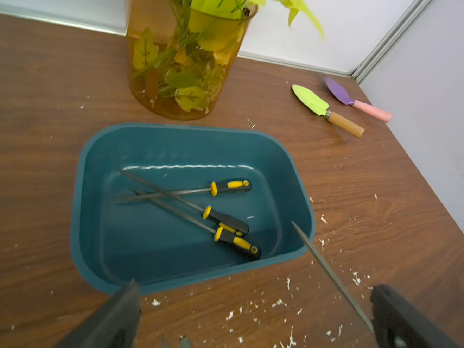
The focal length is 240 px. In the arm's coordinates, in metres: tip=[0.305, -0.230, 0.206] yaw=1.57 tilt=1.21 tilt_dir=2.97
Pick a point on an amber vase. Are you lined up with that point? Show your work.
Amber vase: pixel (185, 43)
Where the gripper would land if lowered vertically: (172, 336)
Offset right in the picture ≈ -0.062 m (measured in the arm's xy plane; from this camera angle, the point appears right of the landing spot)
Offset up in the picture ≈ 0.268 m
Picture right, in the arm's axes = (cos(yaw), sin(yaw)) = (cos(1.57), sin(1.57)) = (0.001, 1.000)
Picture up, in the arm's axes = (-sin(yaw), cos(yaw)) = (-1.000, 0.001)
Move = offset right × picture right + offset up × picture up = -0.062 × (0.001, 1.000) + 0.268 × (-1.000, 0.001) = (-0.268, -0.062) m
New position = tip + move = (0.305, -0.230) + (-0.268, -0.062) = (0.037, -0.292) m
Length of the move = √((-0.268)² + (-0.062)²) = 0.275 m
Lined up (within 0.02 m)? 0.275 ≥ 0.02, so no
